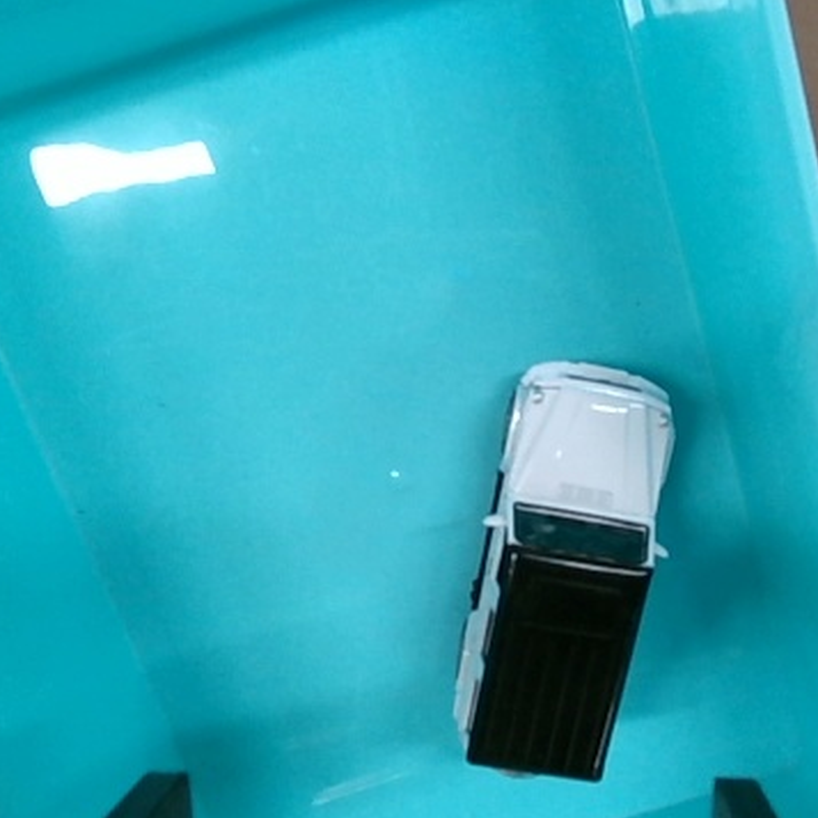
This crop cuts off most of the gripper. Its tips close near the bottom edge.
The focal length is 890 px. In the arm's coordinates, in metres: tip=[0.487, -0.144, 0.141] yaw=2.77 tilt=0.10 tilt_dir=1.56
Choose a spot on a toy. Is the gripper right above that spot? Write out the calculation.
Toy: at (567, 601)
Spot straight below the gripper: (467, 559)
Error right in the image: about 0.029 m
Error up in the image: about 0.002 m
Image right, in the arm's axes = (cos(yaw), sin(yaw)) = (cos(2.77), sin(2.77)) = (-0.932, 0.363)
Image up, in the arm's axes = (-sin(yaw), cos(yaw)) = (-0.363, -0.932)
Move = error right * image right + error up * image up = 0.029 * (-0.932, 0.363) + 0.002 * (-0.363, -0.932) = (-0.028, 0.009) m
New position = tip + move = (0.487, -0.144) + (-0.028, 0.009) = (0.459, -0.135) m
Distance to move = sqrt((-0.028)^2 + 0.009^2) = 0.029 m
Lined up (within 0.02 m)? 0.029 >= 0.02, so no
